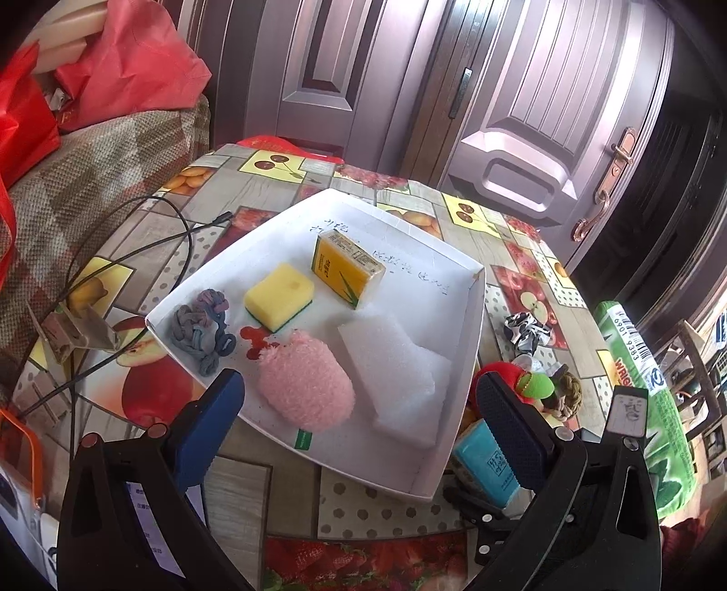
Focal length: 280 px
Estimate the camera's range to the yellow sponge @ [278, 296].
Maybe 24.5 cm.
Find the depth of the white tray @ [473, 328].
Its depth is about 28.4 cm.
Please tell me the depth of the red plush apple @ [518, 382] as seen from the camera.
The camera is 22.2 cm from the red plush apple @ [518, 382].
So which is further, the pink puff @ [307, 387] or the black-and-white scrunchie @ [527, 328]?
The black-and-white scrunchie is further away.
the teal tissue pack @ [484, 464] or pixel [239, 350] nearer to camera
Closer: the teal tissue pack @ [484, 464]
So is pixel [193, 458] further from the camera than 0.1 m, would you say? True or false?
False.
